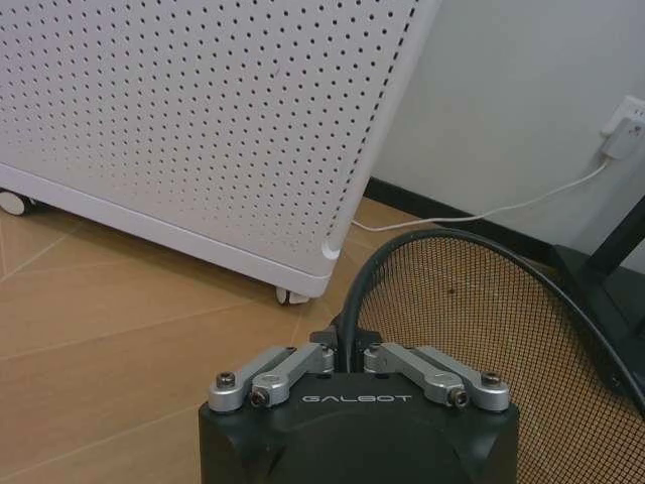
Input: Depth to point (54, 444), please. Tell me briefly.
Output: Somewhere near 0.407m.
Input: Where along the depth axis is point (624, 202), counting from the camera? Tell me briefly.
Output: 0.966m from the camera.
Input: Point (36, 436) is how far from the camera? Tell me briefly.
Output: 0.408m, roughly.
Input: What's the z-distance of point (32, 276) from the camera? Tell me briefly.
Output: About 0.560m from the camera.
Input: Compute the depth of point (97, 281) in camera coordinates. Answer in a sentence.
Output: It's roughly 0.588m from the lens.
Input: How far is point (159, 238) from me, looking through this camera? Answer in a sentence.
Output: I'd say 0.596m.
Input: Looking at this photo, what's the depth of point (38, 27)? Tell me briefly.
Output: Roughly 0.463m.
